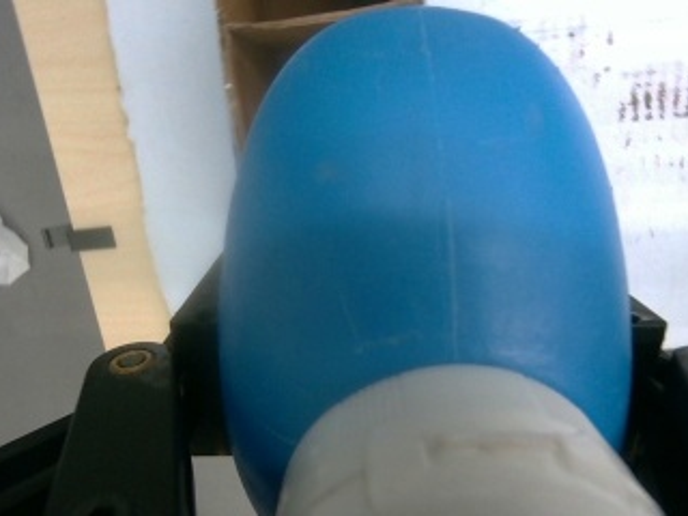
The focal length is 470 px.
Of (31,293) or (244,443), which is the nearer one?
(244,443)

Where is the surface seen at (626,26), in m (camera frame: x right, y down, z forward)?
(0.227, -0.186, 0.371)

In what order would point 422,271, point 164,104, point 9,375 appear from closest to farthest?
point 422,271
point 164,104
point 9,375

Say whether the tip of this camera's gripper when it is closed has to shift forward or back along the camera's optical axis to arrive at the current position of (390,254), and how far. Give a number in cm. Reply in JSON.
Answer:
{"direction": "back", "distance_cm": 5.0}

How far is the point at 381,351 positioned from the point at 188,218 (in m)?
0.40

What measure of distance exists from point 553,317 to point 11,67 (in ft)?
4.27

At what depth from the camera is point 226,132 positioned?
0.40 meters

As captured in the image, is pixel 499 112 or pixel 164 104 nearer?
pixel 499 112

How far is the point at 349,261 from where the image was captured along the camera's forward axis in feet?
0.21

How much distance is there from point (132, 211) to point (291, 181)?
1.364 feet

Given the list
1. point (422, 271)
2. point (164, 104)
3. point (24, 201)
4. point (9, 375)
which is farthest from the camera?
point (9, 375)

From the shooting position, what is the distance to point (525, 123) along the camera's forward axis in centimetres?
6.7

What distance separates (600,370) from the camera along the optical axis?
6.8 cm

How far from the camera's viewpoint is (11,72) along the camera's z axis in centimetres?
102.9

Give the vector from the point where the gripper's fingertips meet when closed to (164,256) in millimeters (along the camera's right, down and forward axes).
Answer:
(-178, -9, 323)

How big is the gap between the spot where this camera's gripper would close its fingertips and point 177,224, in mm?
357

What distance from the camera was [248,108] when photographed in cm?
24.3

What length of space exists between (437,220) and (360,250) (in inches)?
0.44

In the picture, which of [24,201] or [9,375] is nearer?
[24,201]

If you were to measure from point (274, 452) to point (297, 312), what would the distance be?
0.069 feet

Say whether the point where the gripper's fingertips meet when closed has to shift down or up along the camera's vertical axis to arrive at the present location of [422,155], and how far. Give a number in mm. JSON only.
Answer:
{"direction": "up", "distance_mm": 22}

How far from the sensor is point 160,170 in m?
0.41

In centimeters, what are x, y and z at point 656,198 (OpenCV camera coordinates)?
(28.0, -5.3, 41.3)

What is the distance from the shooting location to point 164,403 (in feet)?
0.21

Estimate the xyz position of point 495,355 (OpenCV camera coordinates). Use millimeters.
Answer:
(20, 13, 62)

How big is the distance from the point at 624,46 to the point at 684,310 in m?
0.26

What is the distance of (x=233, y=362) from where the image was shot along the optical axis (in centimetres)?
7.2
